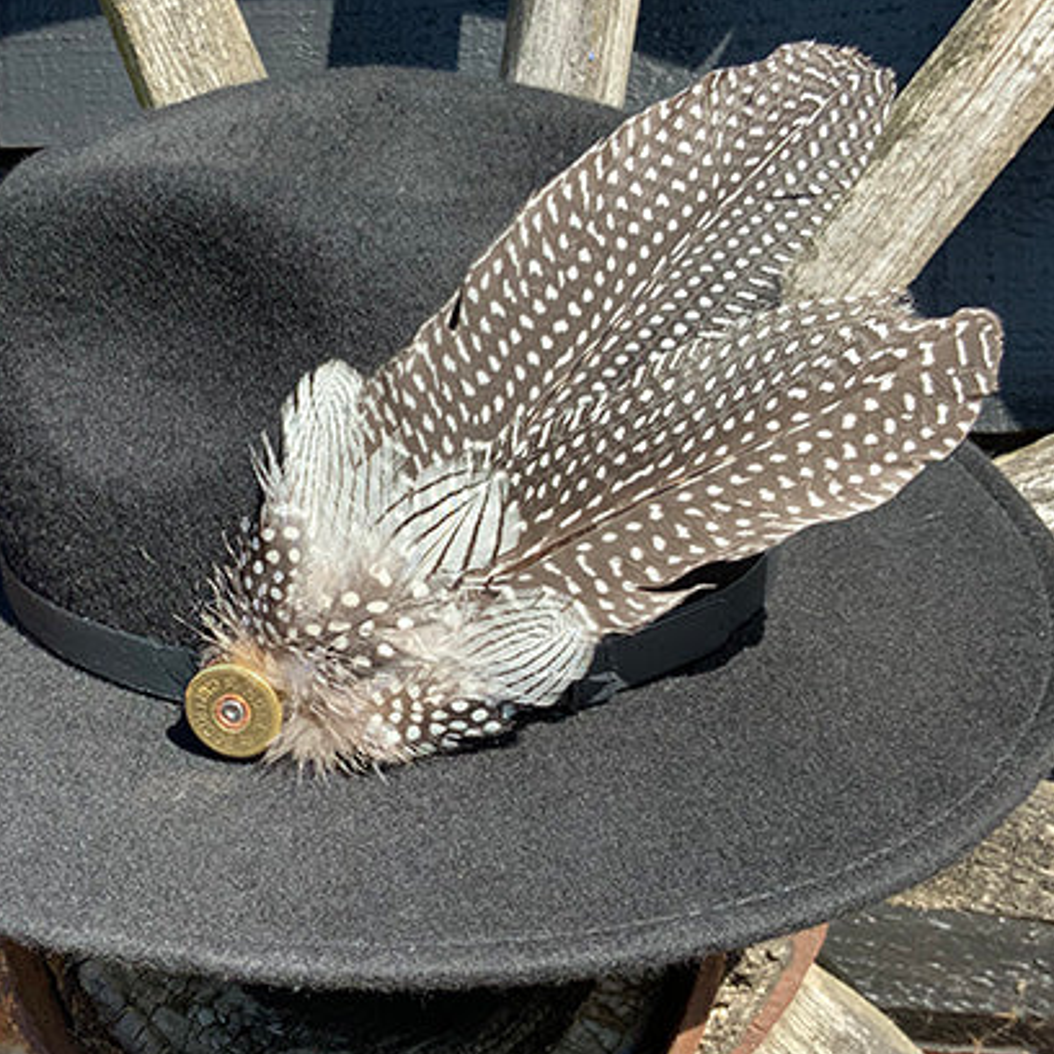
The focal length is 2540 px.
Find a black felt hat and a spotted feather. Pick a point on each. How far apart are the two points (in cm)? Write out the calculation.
Black felt hat: at (145, 525), depth ≈ 68.4 cm
Spotted feather: at (592, 424), depth ≈ 65.3 cm
Gap in the image plane ≈ 12.0 cm
Depth gap = 68.4 − 65.3 = 3.1 cm
Distance = √(gap in the image plane² + depth gap²) = √(12.0² + 3.1²) = 12.4 cm
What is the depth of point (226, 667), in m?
0.66
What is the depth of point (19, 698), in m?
0.71
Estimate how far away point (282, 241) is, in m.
0.67
